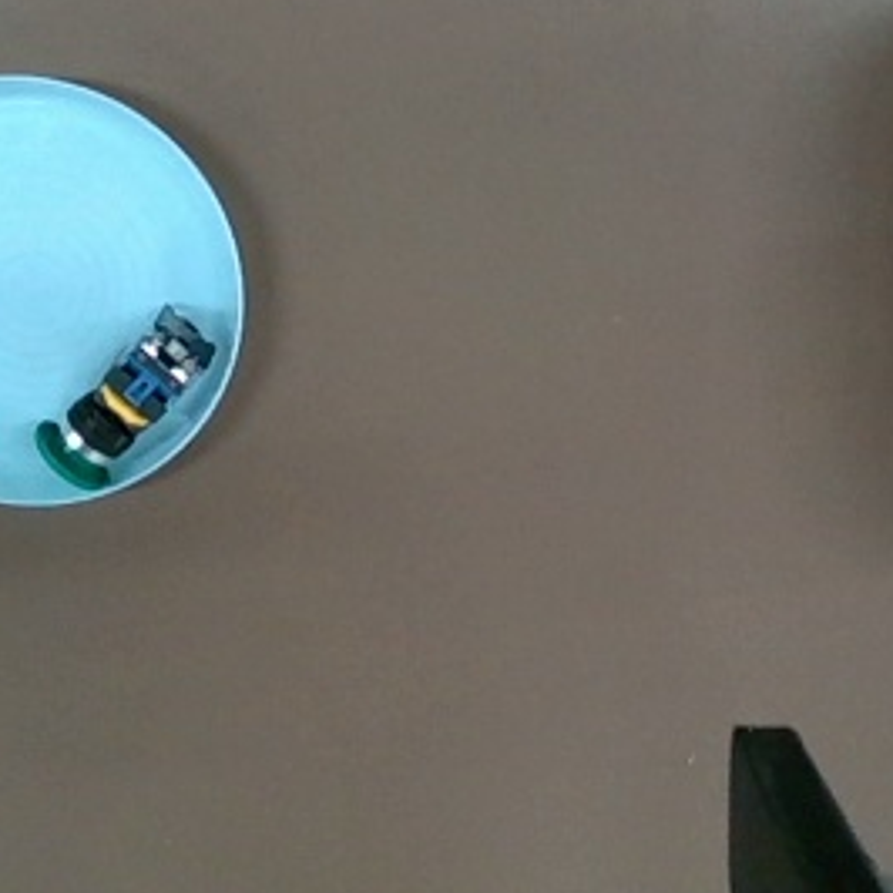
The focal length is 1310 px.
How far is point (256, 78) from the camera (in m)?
0.550
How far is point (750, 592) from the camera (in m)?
0.589
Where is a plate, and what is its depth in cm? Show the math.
Location: (5, 233)
Opposite edges: (23, 78), (23, 505)
Size in the image = 505 − 78 = 427 px
Actual size ≈ 18.3 cm
Distance = focal length × actual size / size in the image = 1310 × 18.3 / 427 = 56.1 cm
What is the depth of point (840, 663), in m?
0.595
